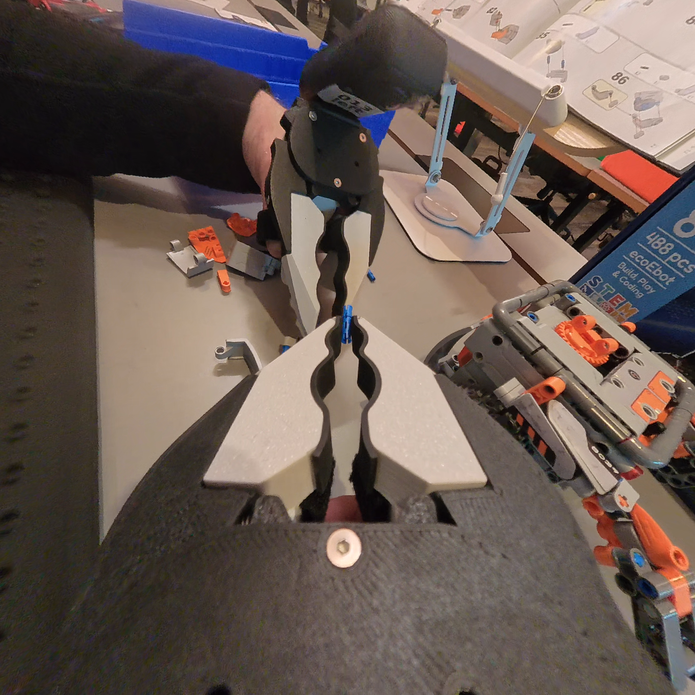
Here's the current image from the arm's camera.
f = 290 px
Say which is more distant from the camera: pixel 520,116 or pixel 254,467. pixel 520,116
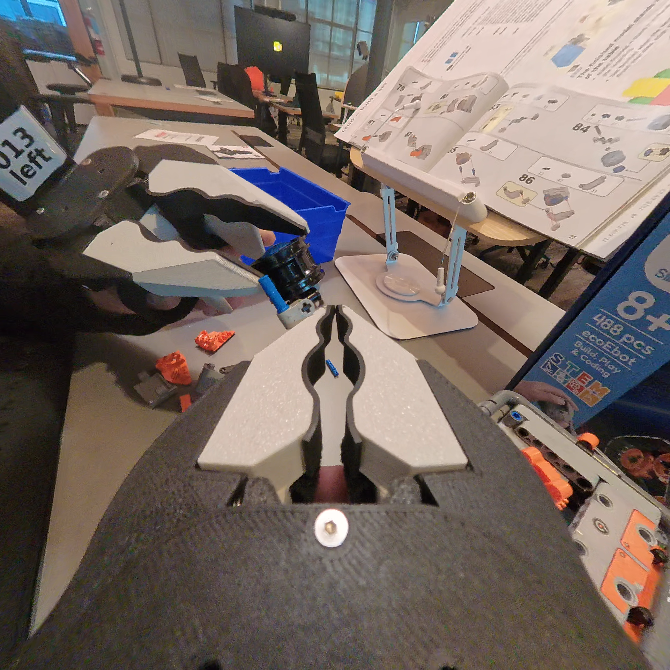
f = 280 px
Say which is more distant from the camera: pixel 309,133 or pixel 550,546. pixel 309,133
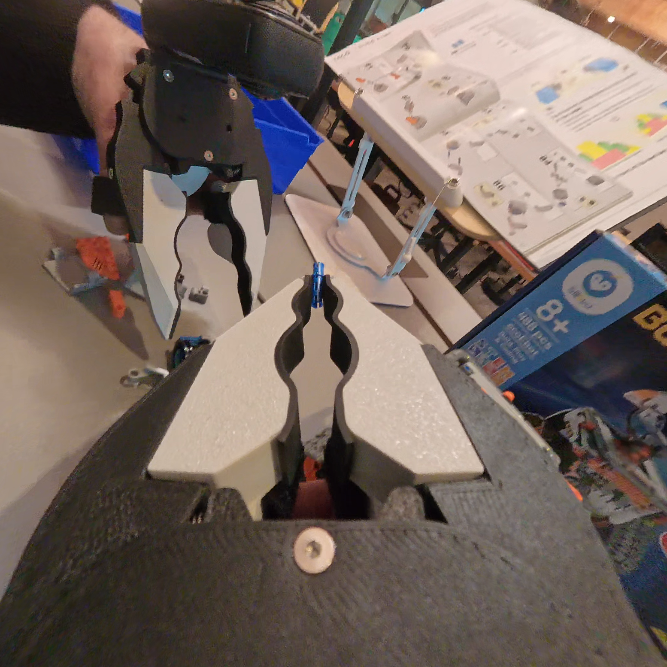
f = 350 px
Say which is more distant from the camera: pixel 470,402 or pixel 312,251. pixel 312,251
